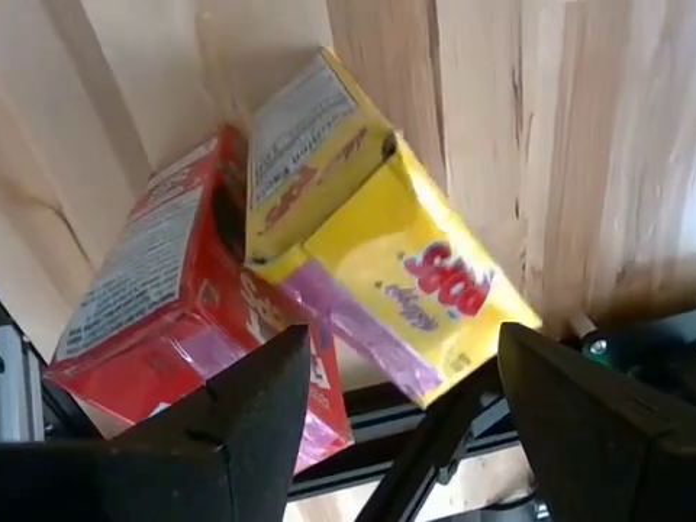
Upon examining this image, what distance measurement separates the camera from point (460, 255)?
0.104m

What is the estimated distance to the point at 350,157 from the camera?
108mm

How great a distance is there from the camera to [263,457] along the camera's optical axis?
7.2 cm

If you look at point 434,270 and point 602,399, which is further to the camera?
point 434,270

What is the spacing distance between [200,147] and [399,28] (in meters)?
0.094

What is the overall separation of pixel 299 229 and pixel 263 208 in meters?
0.024

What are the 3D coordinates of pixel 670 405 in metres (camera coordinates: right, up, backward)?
(0.046, -0.021, -0.065)

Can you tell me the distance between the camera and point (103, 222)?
0.215 m

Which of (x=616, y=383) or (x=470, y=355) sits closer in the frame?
(x=616, y=383)

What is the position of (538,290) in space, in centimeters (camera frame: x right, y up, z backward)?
(11.3, -1.8, -27.4)

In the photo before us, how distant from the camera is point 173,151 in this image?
7.97 inches

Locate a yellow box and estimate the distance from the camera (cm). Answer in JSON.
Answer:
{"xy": [386, 261], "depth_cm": 10.3}

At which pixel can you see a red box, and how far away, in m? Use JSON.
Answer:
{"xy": [168, 326], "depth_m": 0.107}

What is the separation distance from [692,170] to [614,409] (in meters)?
0.243

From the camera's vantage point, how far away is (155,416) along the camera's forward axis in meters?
0.064

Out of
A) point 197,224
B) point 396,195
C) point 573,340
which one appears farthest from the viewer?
point 573,340

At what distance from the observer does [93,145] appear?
0.645 ft

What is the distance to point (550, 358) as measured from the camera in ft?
0.271

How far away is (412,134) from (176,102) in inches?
4.00
